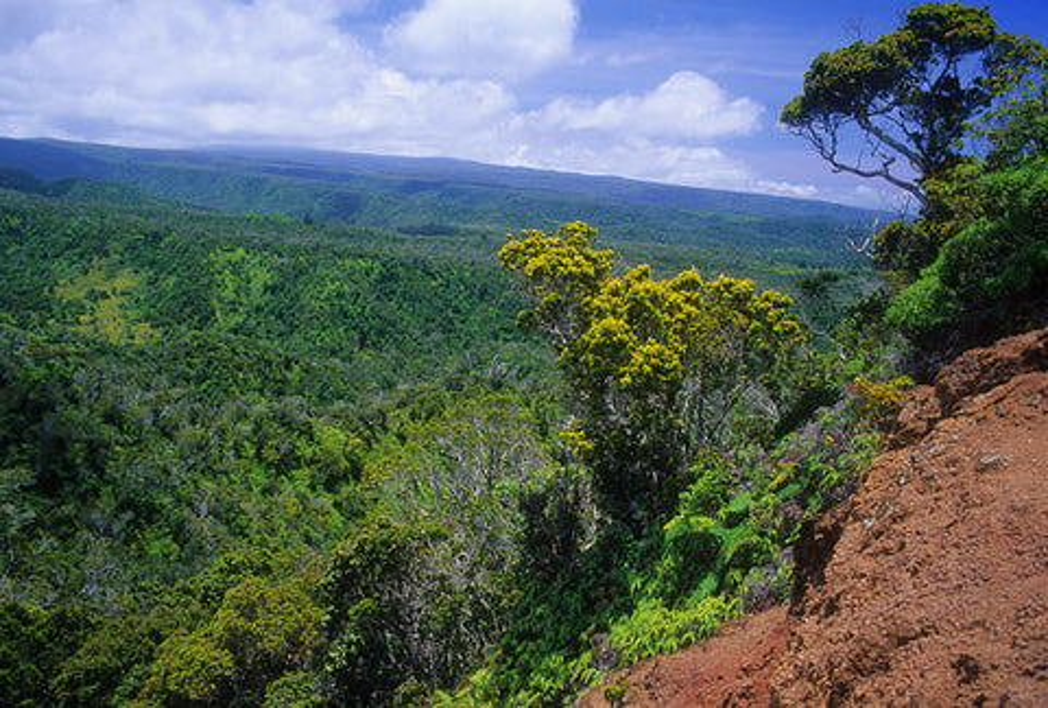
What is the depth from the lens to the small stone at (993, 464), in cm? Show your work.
Opposite edges: (976, 465), (1007, 459)
True size parallel to the image plane ≈ 27.2 cm
Size in the image = √((1007 - 976)² + (465 - 459)²) = 32 px
Focal length ≈ 580 px
Depth = focal length × true size / size in the image = 580 × 27.2 / 32 = 493.0 cm
